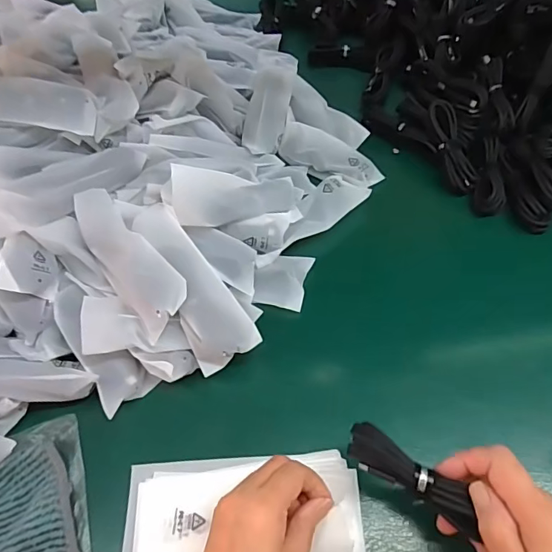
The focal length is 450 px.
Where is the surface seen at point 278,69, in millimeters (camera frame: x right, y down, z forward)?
(3, -252, 552)

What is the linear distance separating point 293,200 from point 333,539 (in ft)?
1.03

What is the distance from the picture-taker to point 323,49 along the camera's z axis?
65.2cm

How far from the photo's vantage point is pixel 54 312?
0.41m

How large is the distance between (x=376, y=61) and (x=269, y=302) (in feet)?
1.29

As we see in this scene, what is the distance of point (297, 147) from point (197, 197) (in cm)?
17.3

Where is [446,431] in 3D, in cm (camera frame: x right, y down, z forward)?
(14.8, 13.4, 38.9)

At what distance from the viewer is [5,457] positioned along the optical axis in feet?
1.22

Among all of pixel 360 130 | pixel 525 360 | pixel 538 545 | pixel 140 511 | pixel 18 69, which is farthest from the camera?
pixel 360 130

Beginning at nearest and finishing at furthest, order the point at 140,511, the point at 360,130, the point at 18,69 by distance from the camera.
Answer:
the point at 140,511, the point at 18,69, the point at 360,130

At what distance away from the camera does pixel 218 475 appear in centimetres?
37.5

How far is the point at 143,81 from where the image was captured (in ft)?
1.54

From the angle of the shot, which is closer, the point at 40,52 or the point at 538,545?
the point at 538,545

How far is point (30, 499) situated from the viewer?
1.203ft

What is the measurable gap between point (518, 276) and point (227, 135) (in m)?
0.35

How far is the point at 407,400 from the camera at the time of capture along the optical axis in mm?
411

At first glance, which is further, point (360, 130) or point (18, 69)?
point (360, 130)

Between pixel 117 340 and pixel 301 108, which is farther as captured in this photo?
pixel 301 108

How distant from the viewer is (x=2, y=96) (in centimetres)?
42.9

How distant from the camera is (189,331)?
1.309ft

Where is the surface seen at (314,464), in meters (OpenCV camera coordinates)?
(0.030, 0.145, 0.348)

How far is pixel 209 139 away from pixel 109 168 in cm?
12.1

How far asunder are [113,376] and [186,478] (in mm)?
109
